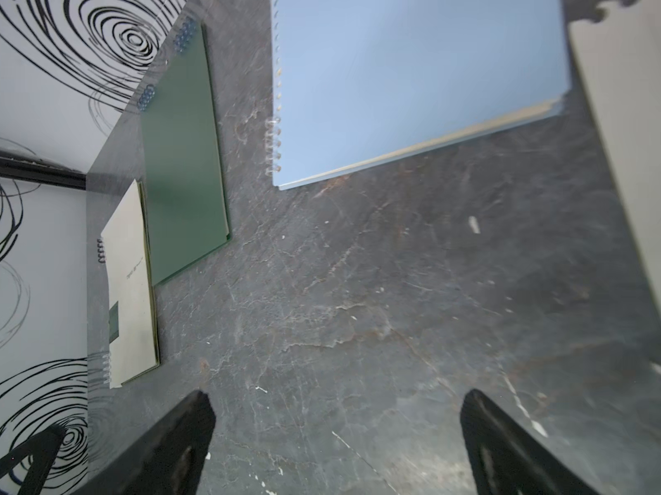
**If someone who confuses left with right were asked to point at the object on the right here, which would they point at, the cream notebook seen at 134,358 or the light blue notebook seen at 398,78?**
The cream notebook

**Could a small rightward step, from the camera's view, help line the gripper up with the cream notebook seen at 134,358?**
No

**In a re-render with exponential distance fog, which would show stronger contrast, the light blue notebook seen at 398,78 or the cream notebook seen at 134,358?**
The light blue notebook

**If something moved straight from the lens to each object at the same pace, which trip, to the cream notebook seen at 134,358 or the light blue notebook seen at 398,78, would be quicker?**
The light blue notebook

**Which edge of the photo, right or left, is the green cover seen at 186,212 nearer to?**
Left

